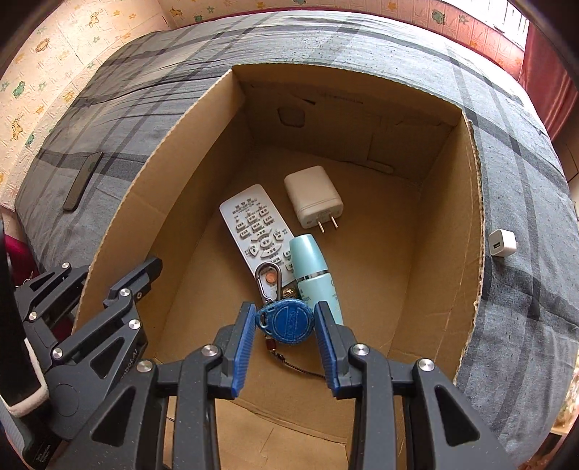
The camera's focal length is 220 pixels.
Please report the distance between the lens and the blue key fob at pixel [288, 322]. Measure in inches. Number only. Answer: 4.4
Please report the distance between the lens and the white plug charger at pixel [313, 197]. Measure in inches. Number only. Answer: 7.5
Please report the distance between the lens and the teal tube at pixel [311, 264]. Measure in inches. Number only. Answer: 6.3
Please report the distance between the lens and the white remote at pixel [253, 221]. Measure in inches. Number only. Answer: 7.7
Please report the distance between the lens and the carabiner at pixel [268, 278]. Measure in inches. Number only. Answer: 7.2
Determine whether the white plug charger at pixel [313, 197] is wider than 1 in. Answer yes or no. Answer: yes
